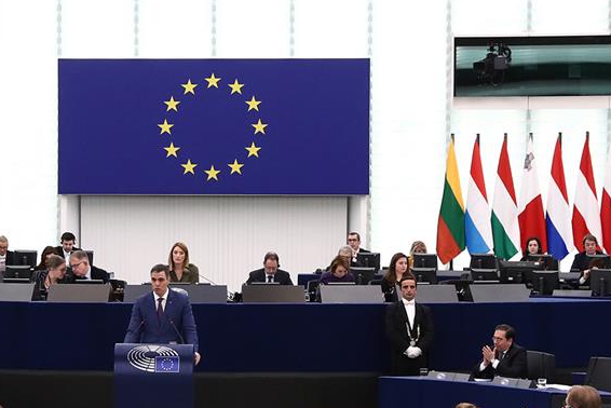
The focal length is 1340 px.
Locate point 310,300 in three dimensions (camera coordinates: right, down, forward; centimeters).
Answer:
(5, 108, 1493)

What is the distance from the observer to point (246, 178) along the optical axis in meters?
23.1

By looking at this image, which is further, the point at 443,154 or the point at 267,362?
the point at 443,154

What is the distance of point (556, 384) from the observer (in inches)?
485

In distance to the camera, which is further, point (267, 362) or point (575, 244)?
point (575, 244)

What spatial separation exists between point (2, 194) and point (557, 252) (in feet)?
32.3

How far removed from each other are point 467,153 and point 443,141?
2.21 ft

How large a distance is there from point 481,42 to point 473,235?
17.1 feet

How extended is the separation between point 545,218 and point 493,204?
873 millimetres

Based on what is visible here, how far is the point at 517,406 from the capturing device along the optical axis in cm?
1209

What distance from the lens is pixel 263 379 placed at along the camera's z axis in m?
13.9

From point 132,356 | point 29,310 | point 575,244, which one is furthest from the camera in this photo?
point 575,244

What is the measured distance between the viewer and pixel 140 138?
75.5 ft

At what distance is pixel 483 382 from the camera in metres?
12.4

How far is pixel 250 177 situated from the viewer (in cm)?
2313

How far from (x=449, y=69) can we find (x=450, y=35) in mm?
615

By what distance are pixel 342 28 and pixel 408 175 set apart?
2883mm

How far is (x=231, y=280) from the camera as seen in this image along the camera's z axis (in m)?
23.8

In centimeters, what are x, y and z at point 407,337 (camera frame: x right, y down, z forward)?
(101, 133, 1348)

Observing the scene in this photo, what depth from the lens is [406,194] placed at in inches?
960

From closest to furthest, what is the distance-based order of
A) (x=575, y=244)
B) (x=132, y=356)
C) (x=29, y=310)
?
(x=132, y=356) < (x=29, y=310) < (x=575, y=244)

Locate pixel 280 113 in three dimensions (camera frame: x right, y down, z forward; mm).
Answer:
(-442, -1546, 23147)

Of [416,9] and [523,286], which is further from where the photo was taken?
[416,9]
